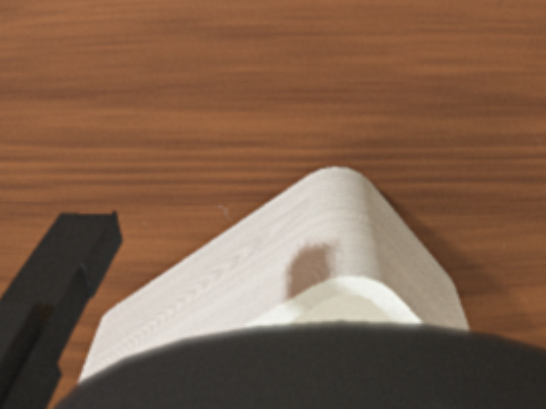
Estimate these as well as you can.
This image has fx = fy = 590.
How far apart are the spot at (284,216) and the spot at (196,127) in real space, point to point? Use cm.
It's about 5.5 cm.
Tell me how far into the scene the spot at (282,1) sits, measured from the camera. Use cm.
It's roughly 22.4 cm from the lens.
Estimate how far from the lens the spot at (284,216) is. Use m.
0.251 m.
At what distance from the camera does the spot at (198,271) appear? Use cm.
Depth: 27.0 cm.
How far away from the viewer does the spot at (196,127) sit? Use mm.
That's 255 mm.
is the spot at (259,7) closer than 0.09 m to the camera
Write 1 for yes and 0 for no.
0
